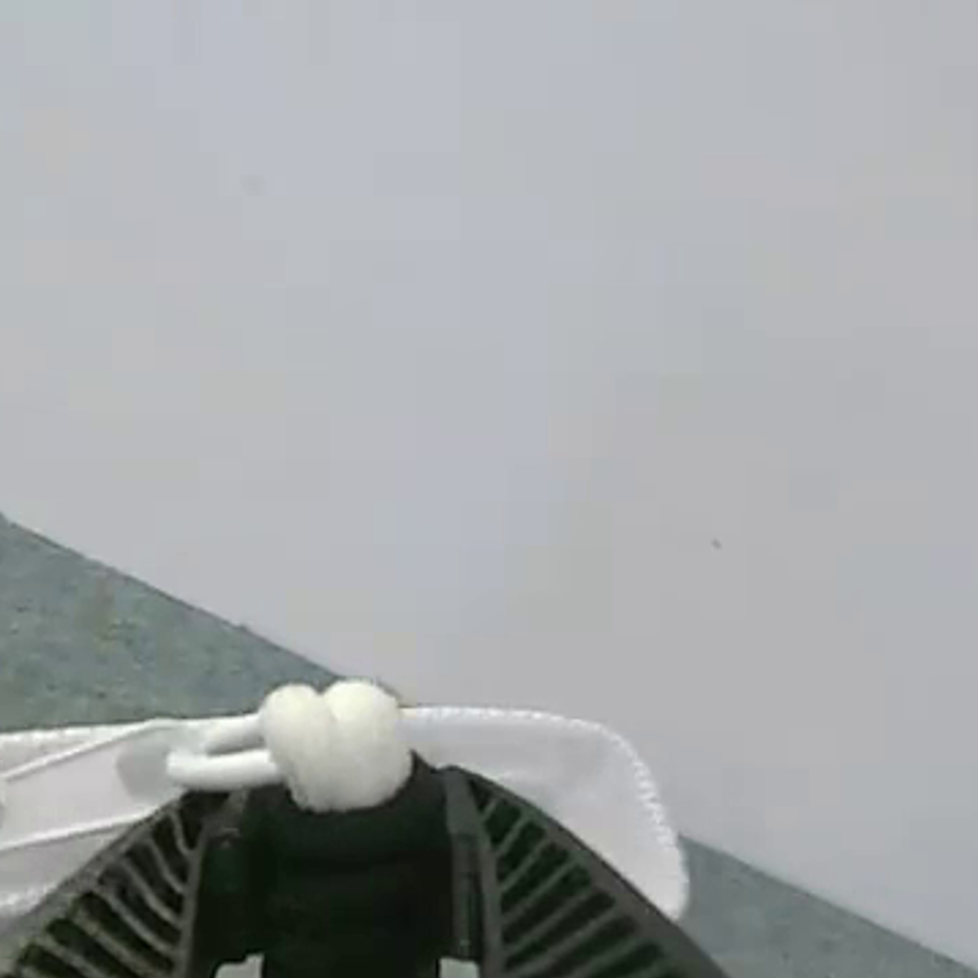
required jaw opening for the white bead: 1.4 centimeters.
